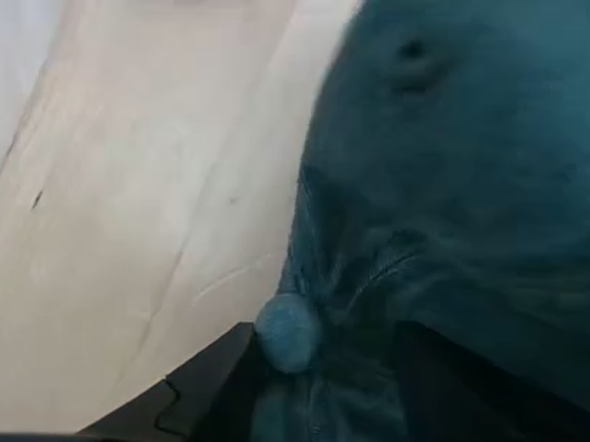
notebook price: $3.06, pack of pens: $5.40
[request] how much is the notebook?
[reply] $3.06
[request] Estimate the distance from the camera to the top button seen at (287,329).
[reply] 3.9 inches
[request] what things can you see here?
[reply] teal cap-like fabric item, round button, pale wooden surface, dark gripper jaws
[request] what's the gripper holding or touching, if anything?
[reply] its dark jaws are at the teal fabric, around the round button.
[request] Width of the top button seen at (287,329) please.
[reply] 0.5 inches
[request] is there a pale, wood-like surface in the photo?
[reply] yes, there is
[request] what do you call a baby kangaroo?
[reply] a joey
